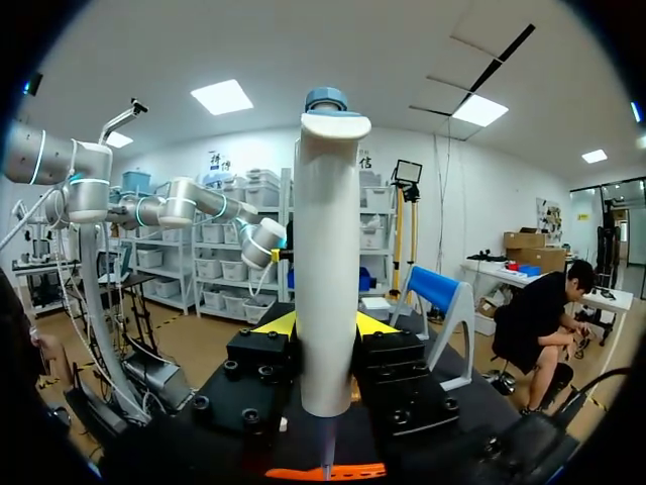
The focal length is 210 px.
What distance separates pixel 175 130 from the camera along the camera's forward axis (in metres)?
2.386

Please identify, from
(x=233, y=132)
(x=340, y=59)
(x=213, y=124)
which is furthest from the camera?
(x=233, y=132)

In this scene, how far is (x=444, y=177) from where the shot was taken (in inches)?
104.31

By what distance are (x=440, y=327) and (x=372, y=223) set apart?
1567 mm

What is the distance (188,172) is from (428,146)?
3.720 metres

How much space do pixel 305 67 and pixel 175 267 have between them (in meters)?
3.265

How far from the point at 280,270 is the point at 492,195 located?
3.325 metres

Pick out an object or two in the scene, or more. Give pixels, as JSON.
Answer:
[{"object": "white pipette", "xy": [329, 252]}]

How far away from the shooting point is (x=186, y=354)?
4.624 feet

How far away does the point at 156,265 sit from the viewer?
248.0cm

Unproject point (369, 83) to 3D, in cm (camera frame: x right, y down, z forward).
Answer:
(43.5, -155.8, 173.3)

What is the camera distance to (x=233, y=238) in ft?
7.481

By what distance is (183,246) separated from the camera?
2.281m

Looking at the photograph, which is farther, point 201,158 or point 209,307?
point 201,158

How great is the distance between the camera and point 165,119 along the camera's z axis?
199.6cm

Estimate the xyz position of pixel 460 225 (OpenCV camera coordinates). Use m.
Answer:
(1.930, -0.152, 2.644)

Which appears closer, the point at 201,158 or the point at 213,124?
the point at 213,124

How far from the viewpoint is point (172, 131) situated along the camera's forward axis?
238.9 cm
